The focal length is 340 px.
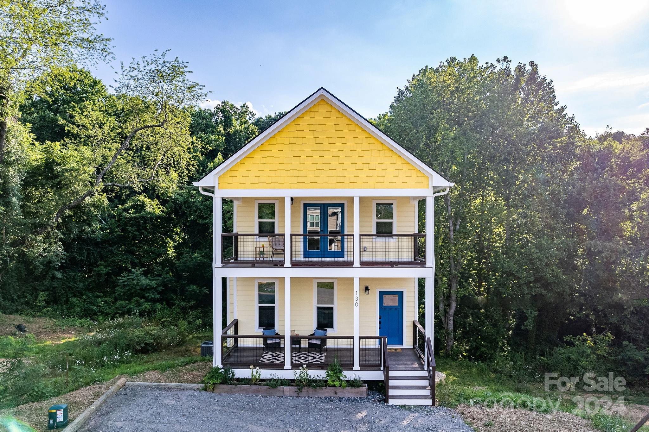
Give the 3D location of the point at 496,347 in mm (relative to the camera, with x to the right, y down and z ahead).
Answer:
(8939, 6868, 17500)

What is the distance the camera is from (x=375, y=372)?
418 inches

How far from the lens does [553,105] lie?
17562 millimetres

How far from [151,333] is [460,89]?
766 inches

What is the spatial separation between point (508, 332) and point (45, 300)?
2705cm

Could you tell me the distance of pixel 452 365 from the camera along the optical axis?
51.3 feet

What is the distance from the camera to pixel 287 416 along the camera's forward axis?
8.95m

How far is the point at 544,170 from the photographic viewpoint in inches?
661

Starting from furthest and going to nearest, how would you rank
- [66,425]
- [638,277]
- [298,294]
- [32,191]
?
[32,191] → [638,277] → [298,294] → [66,425]

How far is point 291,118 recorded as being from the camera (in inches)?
447

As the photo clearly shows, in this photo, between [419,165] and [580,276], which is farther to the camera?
[580,276]

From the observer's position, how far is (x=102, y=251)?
23.4m

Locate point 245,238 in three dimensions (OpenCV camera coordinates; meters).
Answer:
(-3.11, 0.88, 13.16)

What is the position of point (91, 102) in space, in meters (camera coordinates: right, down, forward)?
(-15.20, -7.39, 21.88)

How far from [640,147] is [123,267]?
105ft

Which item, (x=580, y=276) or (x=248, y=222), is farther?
(x=580, y=276)

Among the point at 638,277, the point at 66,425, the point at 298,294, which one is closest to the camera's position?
the point at 66,425

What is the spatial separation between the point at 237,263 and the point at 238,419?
494cm

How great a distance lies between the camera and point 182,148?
21.1 m

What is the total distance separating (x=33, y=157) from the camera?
18.6 meters

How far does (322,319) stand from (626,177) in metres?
16.5

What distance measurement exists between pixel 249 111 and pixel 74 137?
48.9ft
